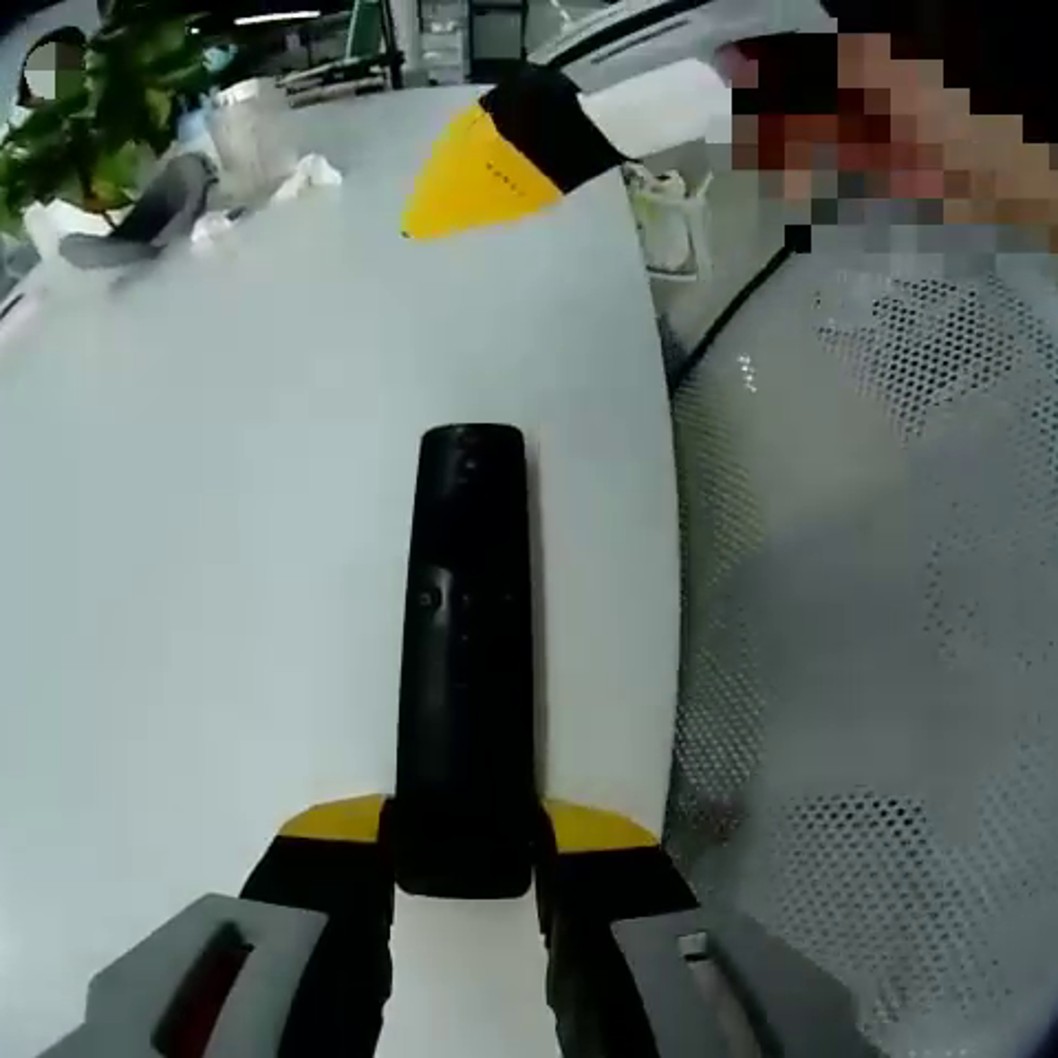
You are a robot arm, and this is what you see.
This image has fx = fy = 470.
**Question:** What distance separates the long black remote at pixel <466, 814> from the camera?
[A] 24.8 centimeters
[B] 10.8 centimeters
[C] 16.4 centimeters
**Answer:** [B]

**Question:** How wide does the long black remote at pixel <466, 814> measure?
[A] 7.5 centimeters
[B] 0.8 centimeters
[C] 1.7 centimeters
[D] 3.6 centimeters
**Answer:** [D]

